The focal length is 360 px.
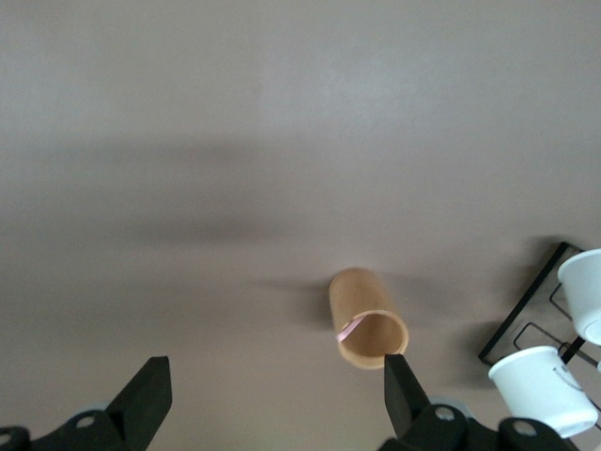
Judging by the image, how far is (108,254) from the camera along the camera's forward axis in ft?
1.70

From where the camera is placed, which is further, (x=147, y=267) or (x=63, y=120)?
(x=147, y=267)

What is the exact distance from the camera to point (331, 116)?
470mm

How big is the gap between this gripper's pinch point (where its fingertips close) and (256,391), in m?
0.48

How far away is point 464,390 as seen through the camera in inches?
23.78

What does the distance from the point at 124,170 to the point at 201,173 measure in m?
0.10

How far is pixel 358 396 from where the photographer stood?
602mm

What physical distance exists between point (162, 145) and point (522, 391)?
0.56 metres

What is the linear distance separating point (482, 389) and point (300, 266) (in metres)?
0.38

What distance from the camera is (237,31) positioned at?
0.44 metres

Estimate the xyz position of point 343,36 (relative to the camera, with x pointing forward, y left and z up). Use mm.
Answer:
(442, -50, 234)

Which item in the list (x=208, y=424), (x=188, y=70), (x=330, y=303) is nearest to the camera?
(x=188, y=70)

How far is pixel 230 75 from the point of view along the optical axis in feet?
1.48

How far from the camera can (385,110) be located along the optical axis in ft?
1.54

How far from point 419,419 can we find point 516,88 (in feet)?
1.62

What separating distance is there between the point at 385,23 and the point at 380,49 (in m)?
0.03

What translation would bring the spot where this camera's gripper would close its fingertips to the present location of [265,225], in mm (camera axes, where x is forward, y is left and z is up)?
(349, 42, 61)

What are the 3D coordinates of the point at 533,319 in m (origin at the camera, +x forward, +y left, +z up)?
(0.560, -0.360, -0.145)

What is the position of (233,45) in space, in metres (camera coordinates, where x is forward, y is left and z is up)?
(0.442, 0.085, 0.222)

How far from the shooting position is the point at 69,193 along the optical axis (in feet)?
1.61

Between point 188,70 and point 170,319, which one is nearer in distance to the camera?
point 188,70

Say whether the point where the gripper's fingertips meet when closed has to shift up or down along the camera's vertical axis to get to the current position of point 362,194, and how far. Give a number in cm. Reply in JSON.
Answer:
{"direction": "up", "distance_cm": 10.5}

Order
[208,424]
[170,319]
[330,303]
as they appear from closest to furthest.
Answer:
1. [330,303]
2. [170,319]
3. [208,424]

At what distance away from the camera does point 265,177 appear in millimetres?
492

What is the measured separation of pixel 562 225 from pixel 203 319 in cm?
54.9

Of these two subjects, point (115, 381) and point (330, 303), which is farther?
point (115, 381)

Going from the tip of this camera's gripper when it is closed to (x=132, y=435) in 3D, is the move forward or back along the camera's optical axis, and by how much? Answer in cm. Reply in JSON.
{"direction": "back", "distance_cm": 4.8}
